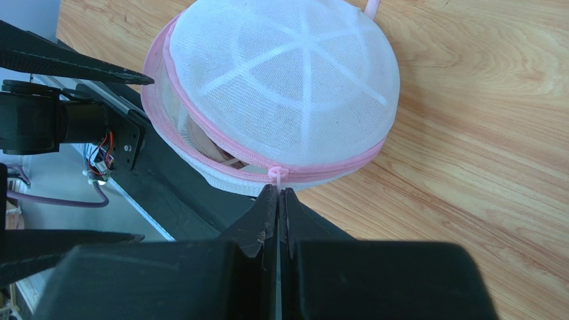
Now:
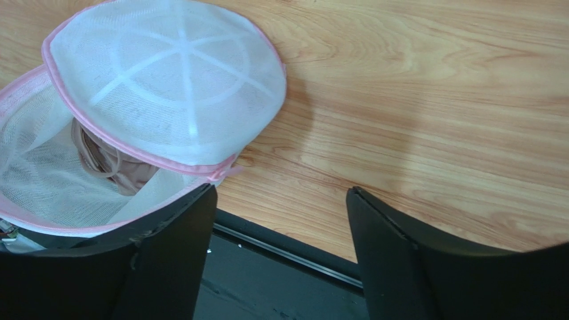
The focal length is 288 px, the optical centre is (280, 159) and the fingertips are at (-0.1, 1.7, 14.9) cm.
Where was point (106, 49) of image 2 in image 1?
[227, 36]
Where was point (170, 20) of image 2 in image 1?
[293, 9]
